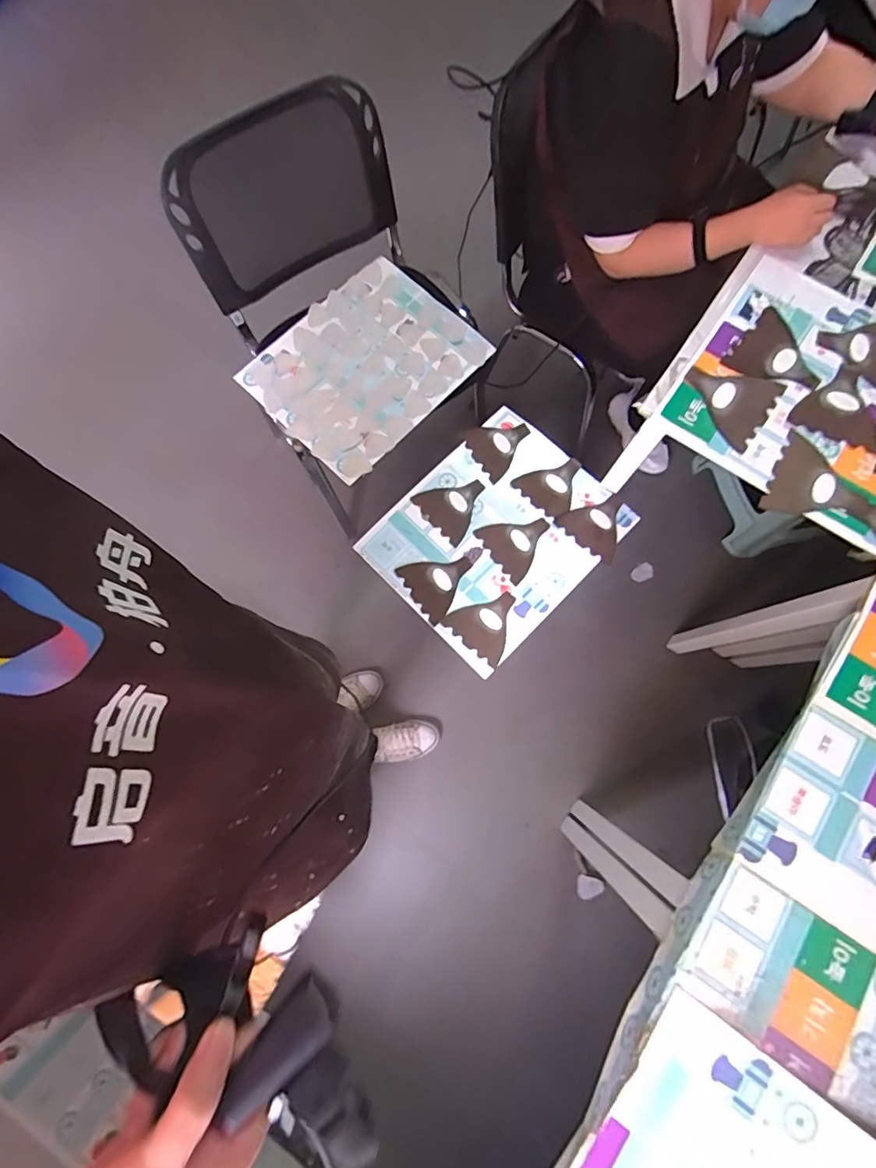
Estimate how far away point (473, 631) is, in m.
0.966
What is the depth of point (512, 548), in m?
1.004
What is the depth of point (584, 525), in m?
1.008
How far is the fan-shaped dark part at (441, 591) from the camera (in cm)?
99.3
